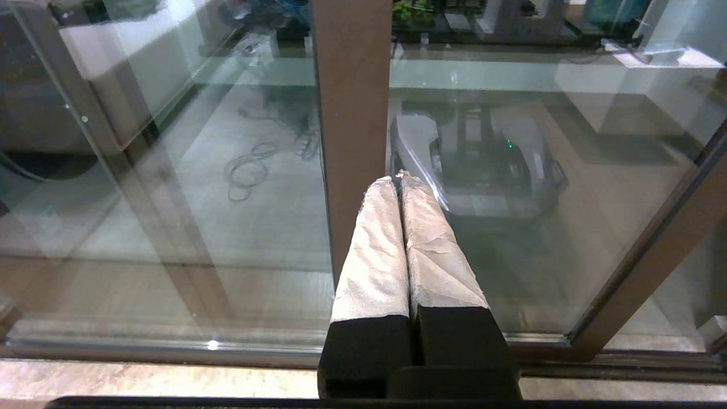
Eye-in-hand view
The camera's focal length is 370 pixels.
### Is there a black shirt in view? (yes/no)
no

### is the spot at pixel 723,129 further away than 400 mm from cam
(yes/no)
yes

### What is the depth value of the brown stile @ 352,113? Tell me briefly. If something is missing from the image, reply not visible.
It's roughly 460 mm from the lens.

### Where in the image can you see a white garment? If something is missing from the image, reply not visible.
not visible

